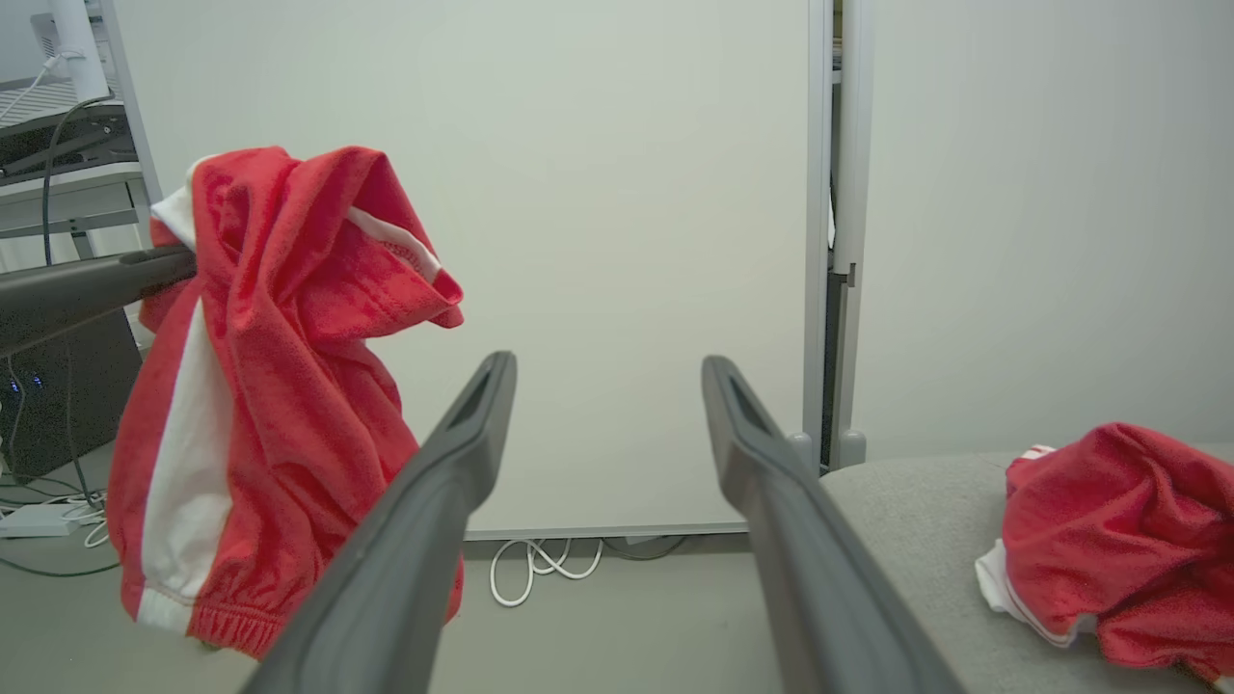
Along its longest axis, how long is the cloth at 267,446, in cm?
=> 17.7 centimeters
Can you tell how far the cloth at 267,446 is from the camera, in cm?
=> 15.7 centimeters
